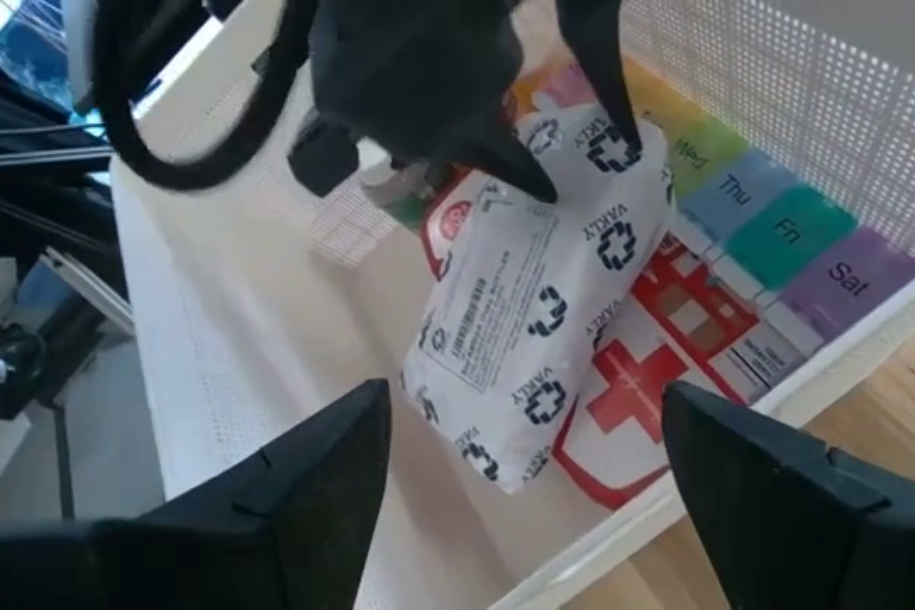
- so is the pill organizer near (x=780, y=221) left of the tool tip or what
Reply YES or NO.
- NO
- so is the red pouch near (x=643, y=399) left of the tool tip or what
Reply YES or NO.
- NO
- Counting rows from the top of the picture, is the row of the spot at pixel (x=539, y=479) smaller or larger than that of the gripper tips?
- Larger.
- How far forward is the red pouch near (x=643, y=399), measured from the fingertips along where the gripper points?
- Approx. 5.7in.
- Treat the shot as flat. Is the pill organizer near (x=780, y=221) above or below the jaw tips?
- Above.
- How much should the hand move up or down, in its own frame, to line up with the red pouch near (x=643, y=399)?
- Down 3.3in.
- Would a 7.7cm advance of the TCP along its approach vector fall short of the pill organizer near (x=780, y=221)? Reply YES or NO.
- YES
